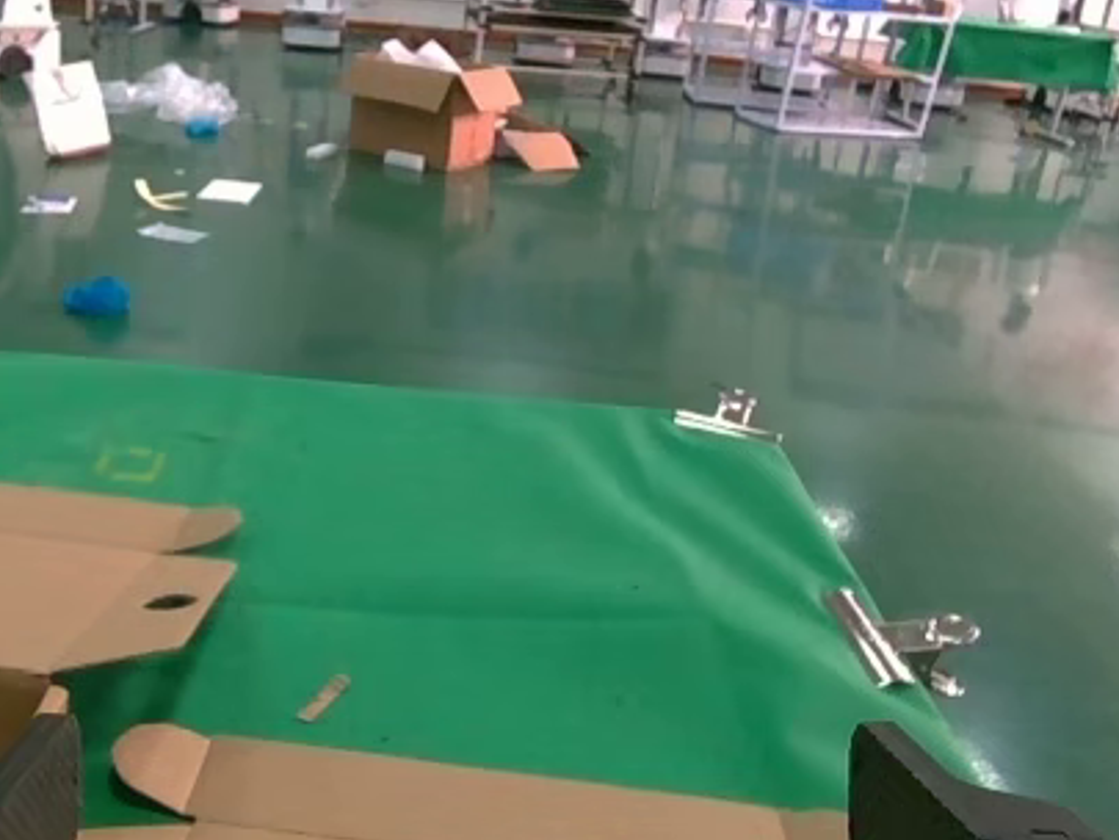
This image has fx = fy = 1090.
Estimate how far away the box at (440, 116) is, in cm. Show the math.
True size ≈ 60.6 cm
Endpoints: (352, 108), (495, 121)
Size in the image = √((495 − 352)² + (121 − 108)²) = 144 px
Distance from the camera = focal length × true size / size in the image = 1090 × 60.6 / 144 = 458.7 cm
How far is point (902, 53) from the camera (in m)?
5.51
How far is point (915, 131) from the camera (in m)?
5.32
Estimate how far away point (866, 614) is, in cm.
57.8
